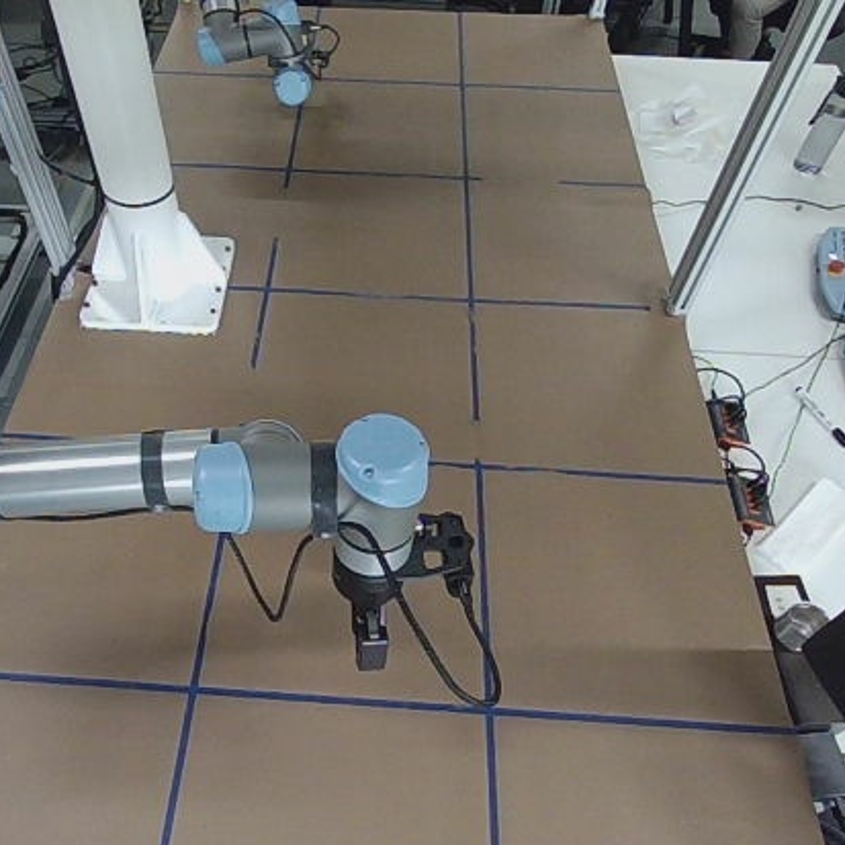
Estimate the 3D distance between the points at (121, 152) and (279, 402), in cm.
46.7
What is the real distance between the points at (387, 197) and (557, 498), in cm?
82.5
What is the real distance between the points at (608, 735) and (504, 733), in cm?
13.7
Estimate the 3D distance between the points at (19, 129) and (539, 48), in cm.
148.7
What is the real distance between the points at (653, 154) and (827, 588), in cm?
123.2
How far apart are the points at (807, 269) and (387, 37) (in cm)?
123.3
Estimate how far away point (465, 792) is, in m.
0.949
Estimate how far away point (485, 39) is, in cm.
206.7
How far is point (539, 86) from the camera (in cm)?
194.3
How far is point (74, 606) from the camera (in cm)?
109.4
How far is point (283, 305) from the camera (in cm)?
145.6
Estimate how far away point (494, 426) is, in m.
1.290
